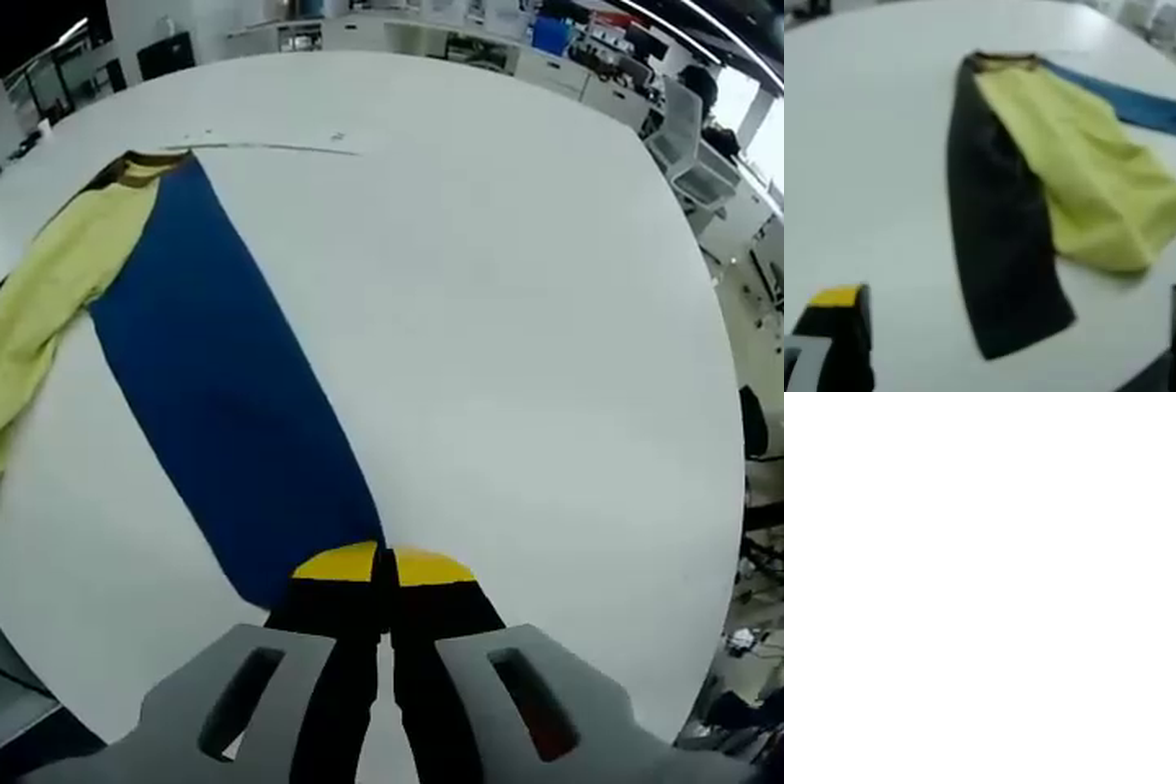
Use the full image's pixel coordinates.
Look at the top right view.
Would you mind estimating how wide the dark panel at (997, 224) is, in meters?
0.097
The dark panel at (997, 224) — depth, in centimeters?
24.6
